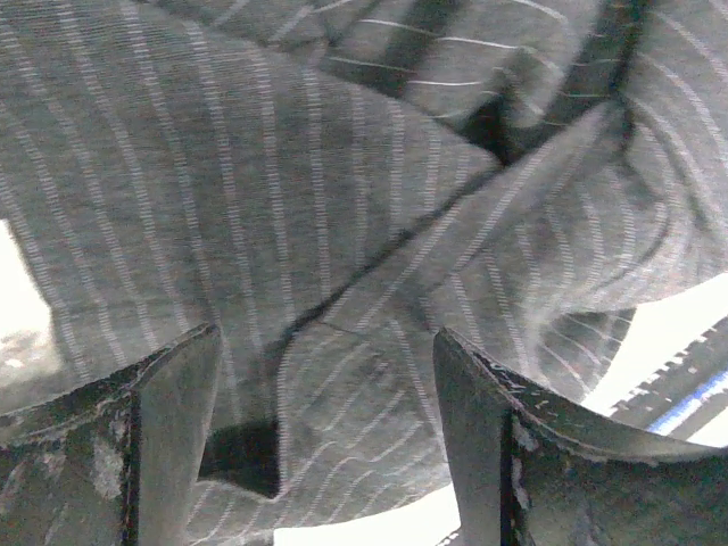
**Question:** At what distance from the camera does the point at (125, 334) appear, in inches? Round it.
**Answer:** From the lens, the point at (125, 334) is about 7 in away.

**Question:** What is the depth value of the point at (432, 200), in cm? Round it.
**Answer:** The camera sees the point at (432, 200) at a depth of 15 cm.

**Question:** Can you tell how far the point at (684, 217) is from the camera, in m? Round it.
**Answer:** From the lens, the point at (684, 217) is about 0.17 m away.

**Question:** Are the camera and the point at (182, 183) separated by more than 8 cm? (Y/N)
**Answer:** Y

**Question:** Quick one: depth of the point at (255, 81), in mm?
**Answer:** The point at (255, 81) has a depth from the camera of 127 mm.

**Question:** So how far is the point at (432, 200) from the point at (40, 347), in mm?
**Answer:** The point at (432, 200) and the point at (40, 347) are 145 mm apart.

